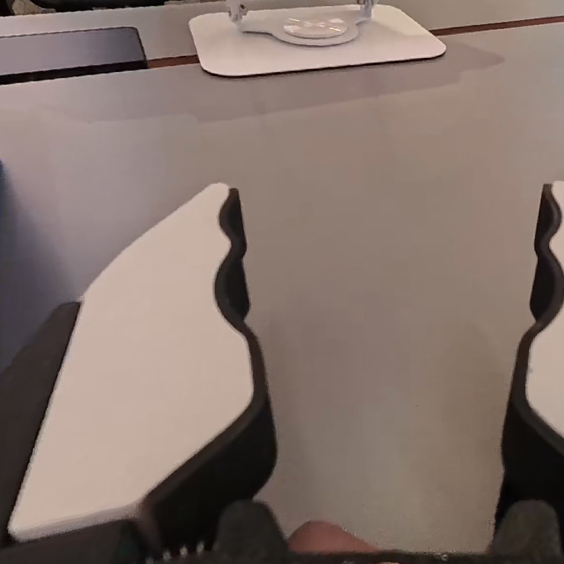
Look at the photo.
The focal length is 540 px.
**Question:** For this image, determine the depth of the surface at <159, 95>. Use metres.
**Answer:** 0.426

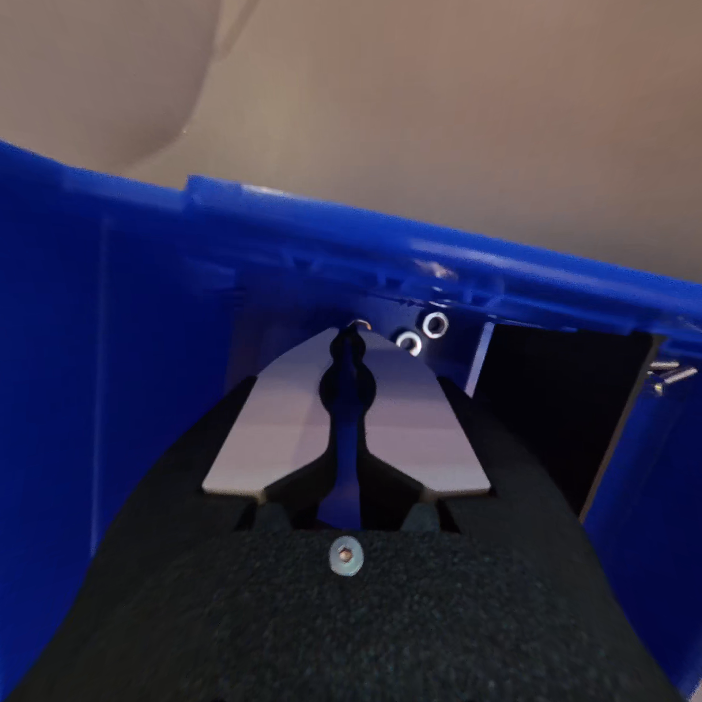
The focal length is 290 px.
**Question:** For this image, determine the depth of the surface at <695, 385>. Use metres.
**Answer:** 0.164

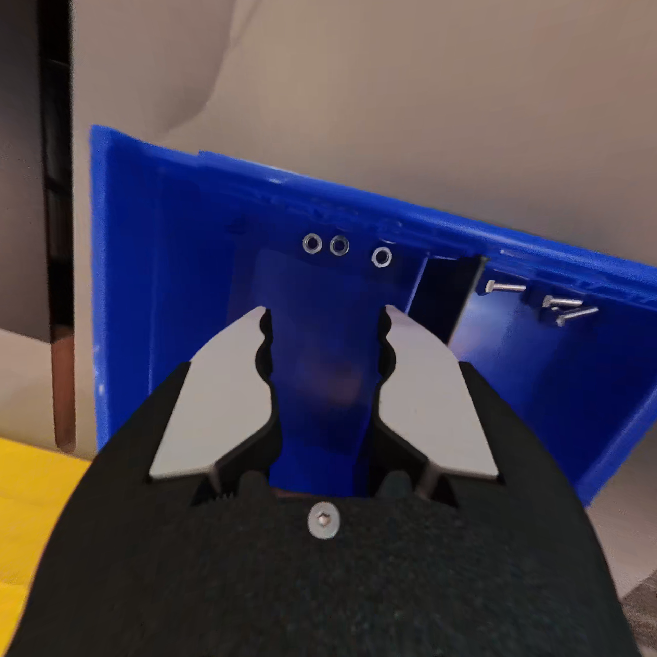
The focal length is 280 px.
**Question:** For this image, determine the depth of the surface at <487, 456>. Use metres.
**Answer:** 0.064

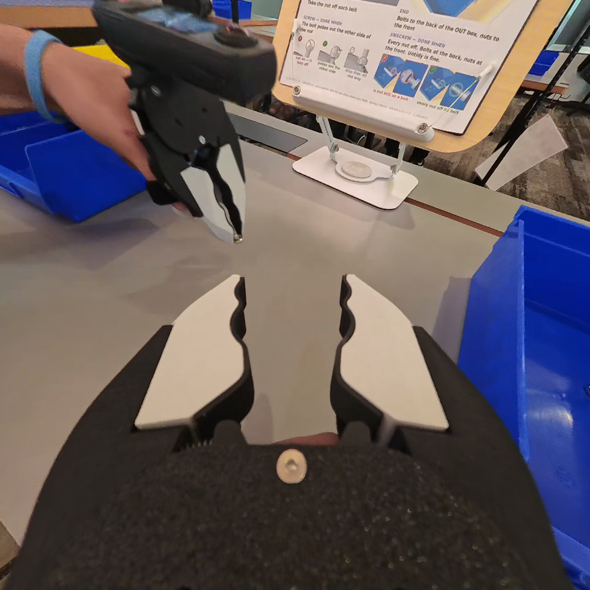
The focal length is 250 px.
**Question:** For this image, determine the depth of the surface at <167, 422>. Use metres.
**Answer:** 0.061

